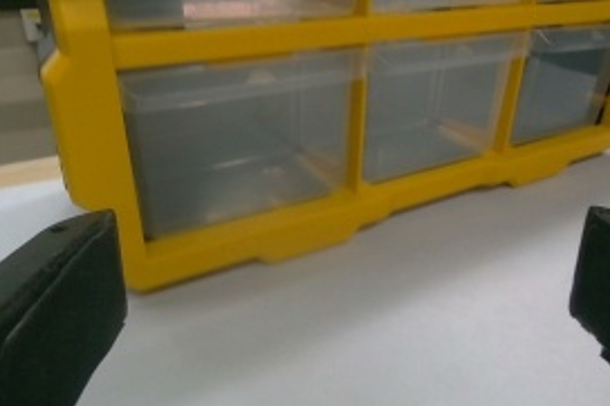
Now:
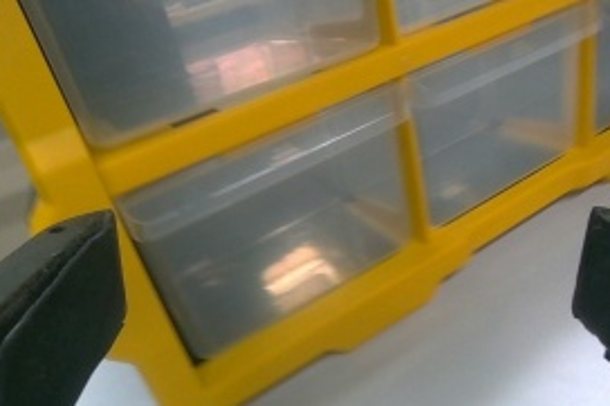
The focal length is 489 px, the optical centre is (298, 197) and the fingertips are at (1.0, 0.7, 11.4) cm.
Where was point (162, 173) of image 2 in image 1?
[160, 62]
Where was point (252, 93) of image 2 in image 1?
[246, 21]
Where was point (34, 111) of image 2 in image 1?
out of view
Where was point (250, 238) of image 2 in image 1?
[210, 161]
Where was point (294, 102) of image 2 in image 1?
[276, 39]
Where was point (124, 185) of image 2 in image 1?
[129, 62]
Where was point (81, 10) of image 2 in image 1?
out of view
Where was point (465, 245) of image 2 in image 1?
[386, 202]
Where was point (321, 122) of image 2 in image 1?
[293, 61]
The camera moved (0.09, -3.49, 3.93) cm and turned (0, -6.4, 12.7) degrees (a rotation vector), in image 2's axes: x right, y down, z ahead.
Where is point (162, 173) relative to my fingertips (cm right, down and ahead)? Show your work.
In image 1: (160, 62)
Lens distortion: small
Corrected for the turn = (160, 62) rotated by (0, 6.4, -12.7) degrees = (192, 93)
Disparity in y = 93 - 173 = -80 px
Pixels from centre = 93 - 197 = -104 px
Depth = (focal length · move down - pixels from centre · move ahead) / disparity = (489 · (-3.49) - (-104) · 3.93) / (-80) = (-1706.61 - (-408.72)) / (-80) = -1297.89 / (-80) = 16.2 cm
Right of the camera = (x - centre x) · depth / focal length = (162 - 298) · 16.2 / 489 = -4.5 cm
Down from the camera = (y - centre y) · depth / focal length = (173 - 197) · 16.2 / 489 = -0.8 cm
Offset = (right, down, depth) - fingertips = (-4.5, -0.8, 16.2) - (1.0, 0.7, 11.4) = (-5.5, -1.5, 4.8) cm
Between the fingers? no
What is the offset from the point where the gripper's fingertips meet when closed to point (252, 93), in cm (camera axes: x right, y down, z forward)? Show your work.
In image 1: (246, 21)
Lens distortion: small
Corrected for the turn = (246, 21) rotated by (0, 6.4, -12.7) degrees = (263, 32)
Disparity in y = 32 - 93 = -61 px
Pixels from centre = 32 - 197 = -165 px
Depth = (focal length · move down - pixels from centre · move ahead) / disparity = (489 · (-3.49) - (-165) · 3.93) / (-61) = (-1706.61 - (-648.45)) / (-61) = -1058.16 / (-61) = 17.3 cm
Right of the camera = (x - centre x) · depth / focal length = (252 - 298) · 17.3 / 489 = -1.6 cm
Down from the camera = (y - centre y) · depth / focal length = (93 - 197) · 17.3 / 489 = -3.7 cm
Offset = (right, down, depth) - fingertips = (-1.6, -3.7, 17.3) - (1.0, 0.7, 11.4) = (-2.6, -4.4, 5.9) cm
Between the fingers? no
